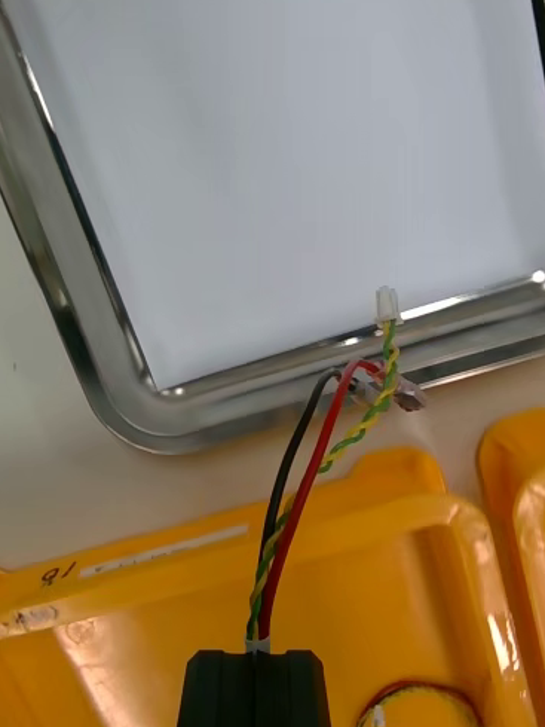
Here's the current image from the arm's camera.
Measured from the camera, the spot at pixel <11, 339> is 0.294 metres away.
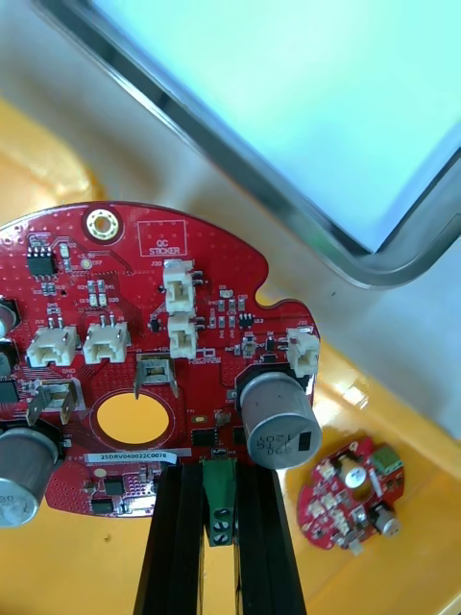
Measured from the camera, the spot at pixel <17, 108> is 0.191 metres away.
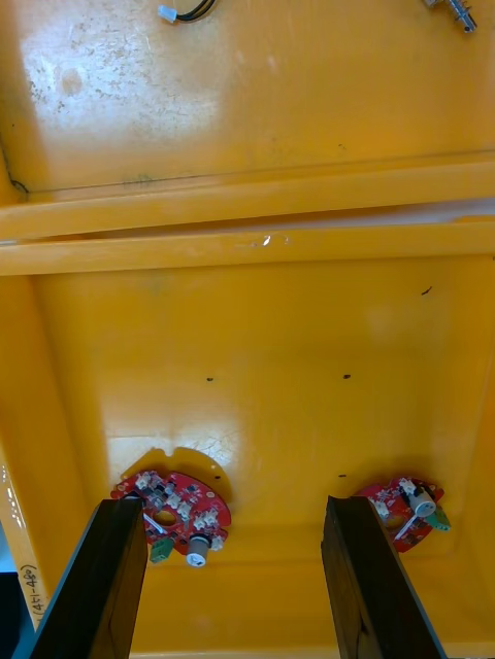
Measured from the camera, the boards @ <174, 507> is 0.302 metres away.
